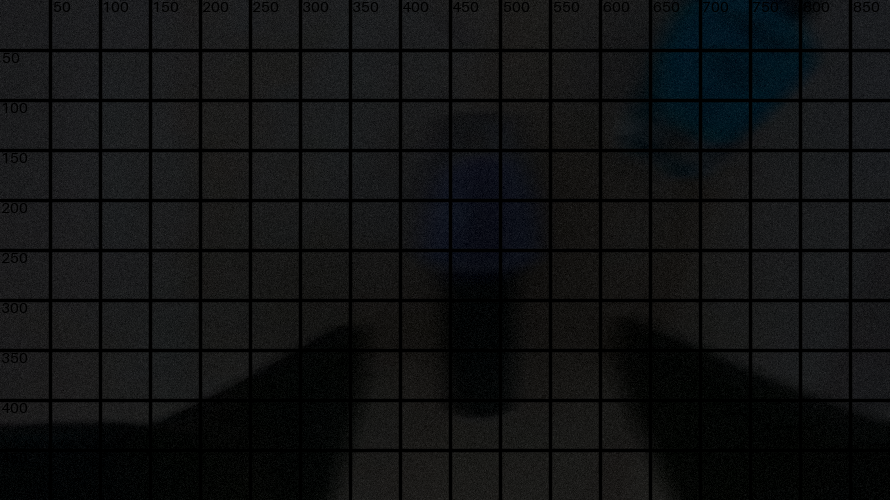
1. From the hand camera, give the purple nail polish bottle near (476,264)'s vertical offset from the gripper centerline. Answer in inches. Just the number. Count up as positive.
1.0
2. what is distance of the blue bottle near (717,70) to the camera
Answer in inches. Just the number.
3.0
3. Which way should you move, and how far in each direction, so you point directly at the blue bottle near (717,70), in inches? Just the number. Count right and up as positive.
1.4, 2.3
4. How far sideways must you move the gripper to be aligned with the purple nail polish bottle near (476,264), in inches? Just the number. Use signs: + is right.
-0.2
